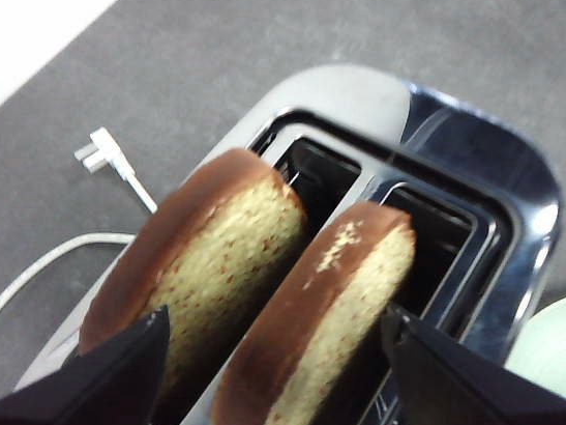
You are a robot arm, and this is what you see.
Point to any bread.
x=326, y=323
